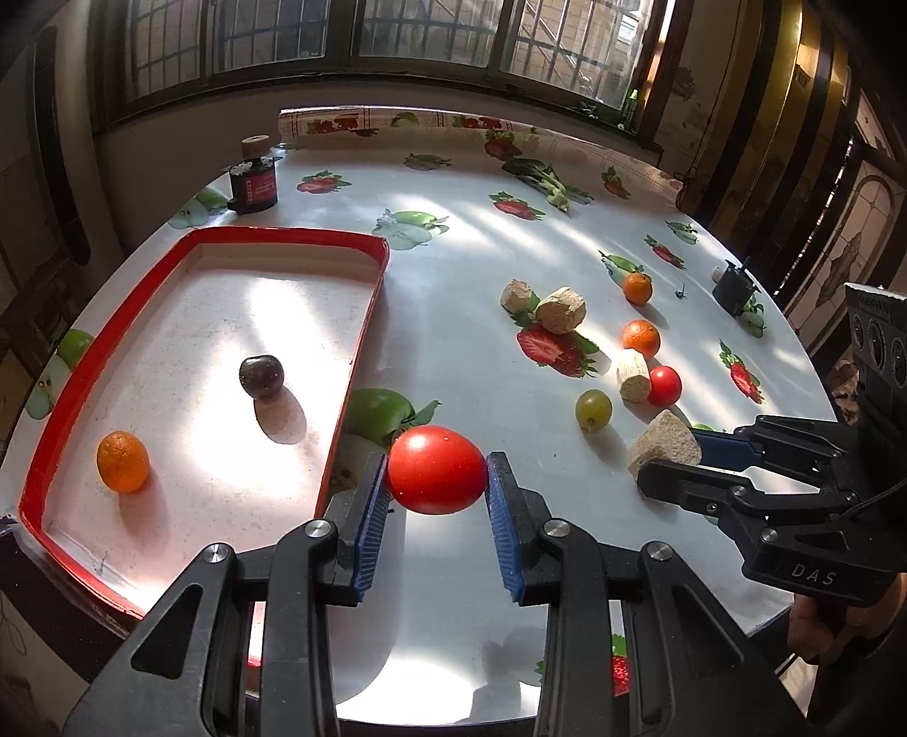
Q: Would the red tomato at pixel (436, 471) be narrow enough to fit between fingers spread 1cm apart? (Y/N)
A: N
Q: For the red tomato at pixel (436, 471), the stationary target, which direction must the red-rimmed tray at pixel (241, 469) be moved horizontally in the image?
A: Right
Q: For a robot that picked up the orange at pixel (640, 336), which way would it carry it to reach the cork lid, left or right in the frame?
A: Left
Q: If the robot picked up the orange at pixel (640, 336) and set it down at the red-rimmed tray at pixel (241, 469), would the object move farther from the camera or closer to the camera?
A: Closer
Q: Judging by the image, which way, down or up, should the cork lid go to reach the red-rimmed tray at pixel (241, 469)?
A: Down
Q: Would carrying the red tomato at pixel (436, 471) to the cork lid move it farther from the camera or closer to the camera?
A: Farther
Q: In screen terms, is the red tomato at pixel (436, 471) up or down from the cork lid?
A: Down
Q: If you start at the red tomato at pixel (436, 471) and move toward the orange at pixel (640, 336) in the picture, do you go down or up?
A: Up
